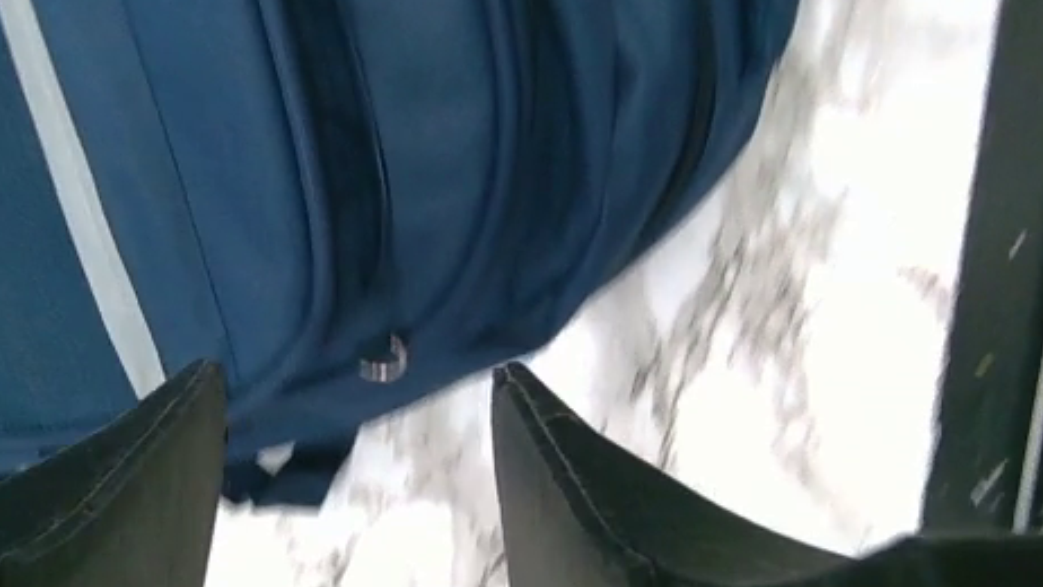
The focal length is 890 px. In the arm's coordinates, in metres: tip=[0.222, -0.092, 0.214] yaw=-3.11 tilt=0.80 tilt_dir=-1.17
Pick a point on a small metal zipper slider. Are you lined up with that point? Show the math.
Small metal zipper slider: pixel (384, 360)
Spot straight below the gripper: (491, 298)
Error right in the picture ≈ -0.024 m
Error up in the picture ≈ -0.014 m
Picture right, in the arm's axes = (cos(yaw), sin(yaw)) = (cos(-3.11), sin(-3.11)) = (-1.000, -0.032)
Picture up, in the arm's axes = (-sin(yaw), cos(yaw)) = (0.032, -1.000)
Move = error right × picture right + error up × picture up = -0.024 × (-1.000, -0.032) + (-0.014) × (0.032, -1.000) = (0.024, 0.015) m
Target = tip + move = (0.222, -0.092) + (0.024, 0.015) = (0.246, -0.077) m
Length of the move = √(0.024² + 0.015²) = 0.028 m
Lined up (within 0.02 m)? 0.028 ≥ 0.02, so no
